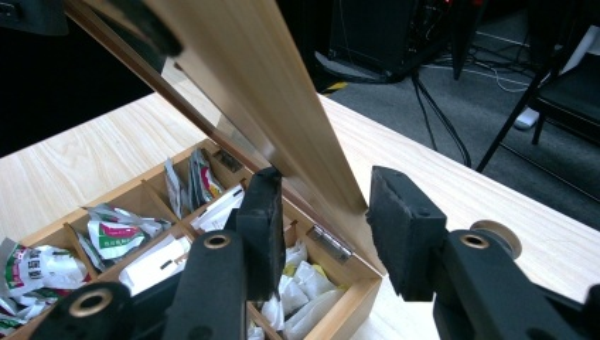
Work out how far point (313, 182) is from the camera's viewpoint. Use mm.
80 mm from the camera.
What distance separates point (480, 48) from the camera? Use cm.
Approximately 197.0 cm.
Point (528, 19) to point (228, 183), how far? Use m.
Around 2.167 m, point to point.
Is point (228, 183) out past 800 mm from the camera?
no
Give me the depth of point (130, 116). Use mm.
About 498 mm.
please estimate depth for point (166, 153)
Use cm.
About 43.2 cm from the camera.
